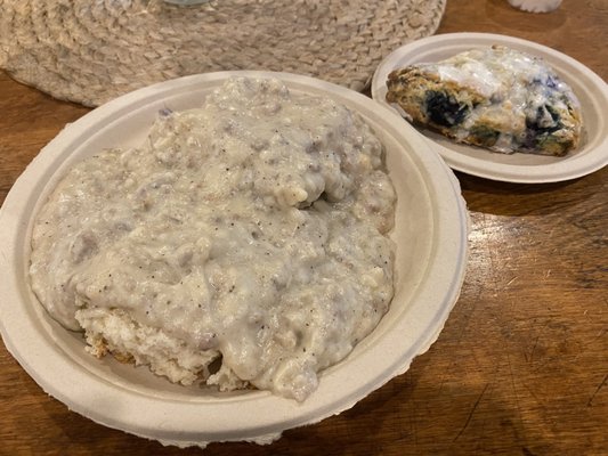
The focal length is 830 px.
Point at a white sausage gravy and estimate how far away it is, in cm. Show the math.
Location: (225, 242)
Edges: (33, 283), (392, 204)
Size in pixels = sqrt((392 - 33)**2 + (283 - 204)**2) = 368 px
Real size ~ 17.7 cm
Distance from the camera = focal length * real size / size in pixels = 830 * 17.7 / 368 = 39.9 cm
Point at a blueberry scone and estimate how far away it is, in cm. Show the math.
Location: (492, 100)
Edges: (387, 82), (581, 119)
Size in pixels = sqrt((581 - 387)**2 + (119 - 82)**2) = 197 px
Real size ~ 11.9 cm
Distance from the camera = focal length * real size / size in pixels = 830 * 11.9 / 197 = 50.1 cm
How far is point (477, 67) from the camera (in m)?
0.507
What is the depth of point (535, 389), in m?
0.415
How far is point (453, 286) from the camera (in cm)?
39.9
